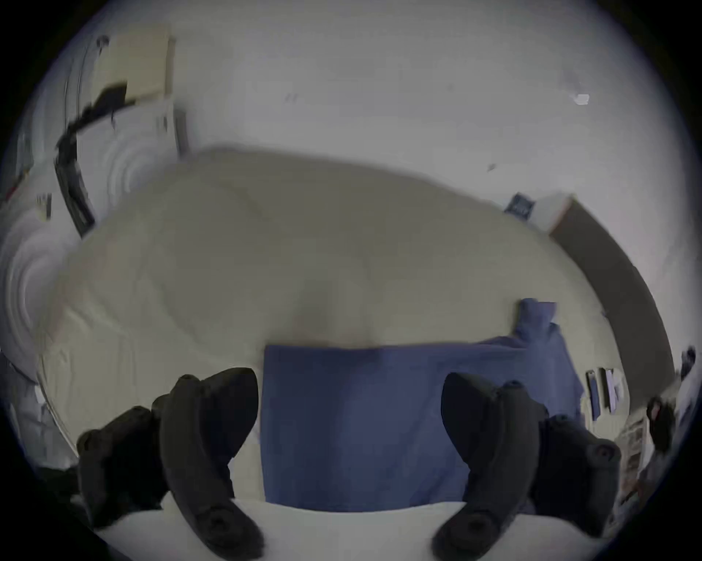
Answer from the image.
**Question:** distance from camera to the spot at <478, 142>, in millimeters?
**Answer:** It's about 696 millimeters away.

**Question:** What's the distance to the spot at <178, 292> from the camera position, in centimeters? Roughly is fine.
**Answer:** 24 centimeters or so.

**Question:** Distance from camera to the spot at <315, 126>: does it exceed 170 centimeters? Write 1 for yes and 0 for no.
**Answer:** 0

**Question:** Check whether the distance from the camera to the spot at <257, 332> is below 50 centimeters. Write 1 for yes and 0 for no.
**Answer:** 1

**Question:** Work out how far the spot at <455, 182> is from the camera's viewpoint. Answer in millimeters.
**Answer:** It's 861 millimeters away.

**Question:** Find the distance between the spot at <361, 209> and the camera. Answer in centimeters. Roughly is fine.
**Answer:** Roughly 49 centimeters from the viewpoint.

